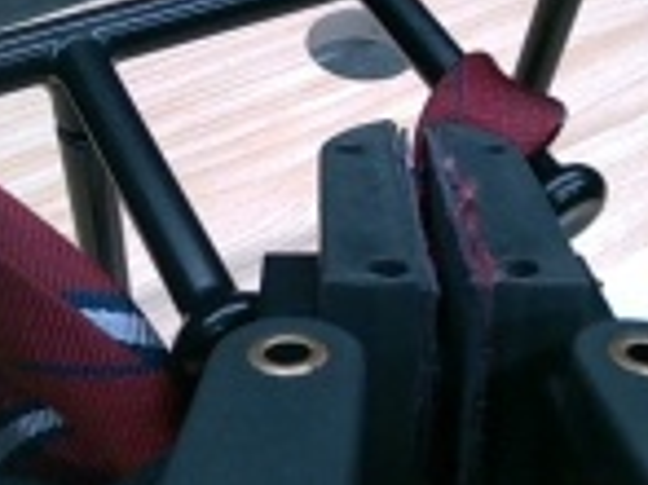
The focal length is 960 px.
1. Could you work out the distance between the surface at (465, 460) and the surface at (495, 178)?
0.027 metres
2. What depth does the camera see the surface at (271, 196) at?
0.359 metres
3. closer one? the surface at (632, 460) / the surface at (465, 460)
the surface at (632, 460)
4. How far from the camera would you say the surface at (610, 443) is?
0.065 metres
